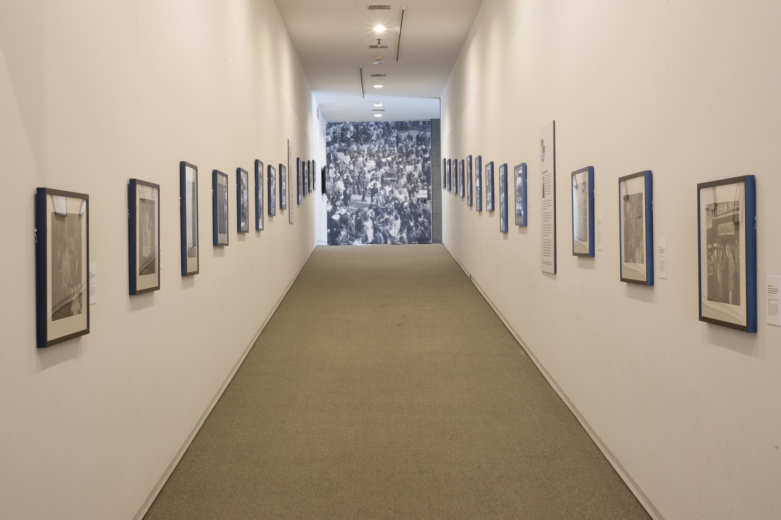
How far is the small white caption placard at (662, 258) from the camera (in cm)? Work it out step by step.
Edge pixels: (662, 239), (662, 278)
True size ≈ 19.8 cm
Size in pixels = 278 - 239 = 39 px
Focal length ≈ 610 px
Depth = focal length * true size / size in pixels = 610 * 19.8 / 39 = 309.7 cm
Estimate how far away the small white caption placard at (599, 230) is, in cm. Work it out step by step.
Edge pixels: (599, 214), (599, 250)
True size ≈ 24.5 cm
Size in pixels = 250 - 214 = 36 px
Depth = focal length * true size / size in pixels = 610 * 24.5 / 36 = 415.1 cm
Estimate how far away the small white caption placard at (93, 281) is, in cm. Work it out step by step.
Edge pixels: (92, 263), (92, 304)
True size ≈ 18.3 cm
Size in pixels = 304 - 263 = 41 px
Depth = focal length * true size / size in pixels = 610 * 18.3 / 41 = 272.3 cm
